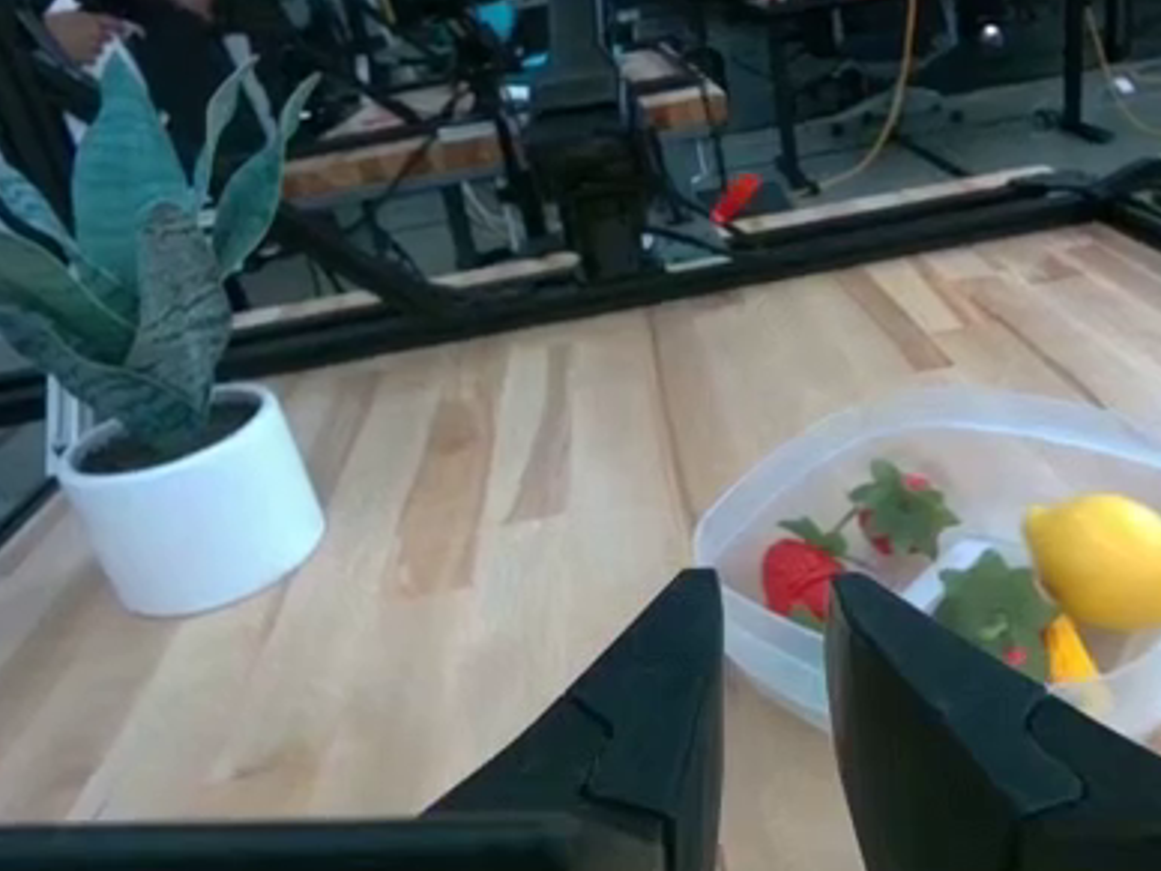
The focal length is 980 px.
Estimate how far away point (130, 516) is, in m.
0.417
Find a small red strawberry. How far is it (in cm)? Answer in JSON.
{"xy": [800, 558], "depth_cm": 34.5}
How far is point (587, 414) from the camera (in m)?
0.564
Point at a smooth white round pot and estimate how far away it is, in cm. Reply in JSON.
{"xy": [207, 522], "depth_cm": 42.7}
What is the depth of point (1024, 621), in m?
0.289
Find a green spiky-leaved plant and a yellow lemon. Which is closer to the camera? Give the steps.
Green spiky-leaved plant: at (106, 309), depth ~ 39.4 cm
Yellow lemon: at (1117, 570), depth ~ 31.0 cm
Compare the depths: 31.0 < 39.4
Closer to the camera: yellow lemon
